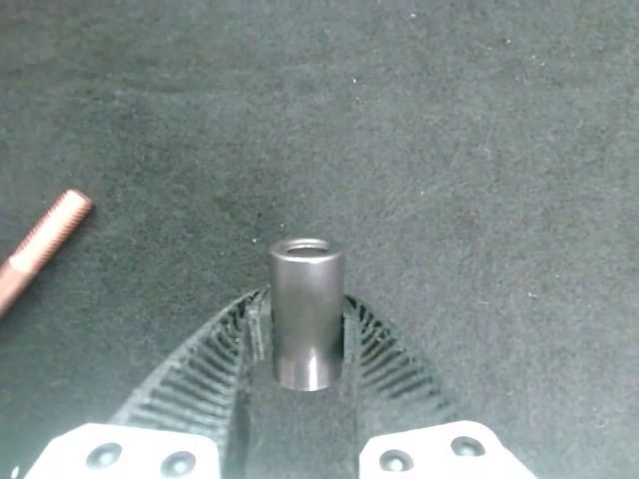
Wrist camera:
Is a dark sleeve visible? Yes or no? yes
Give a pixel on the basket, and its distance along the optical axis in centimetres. not found
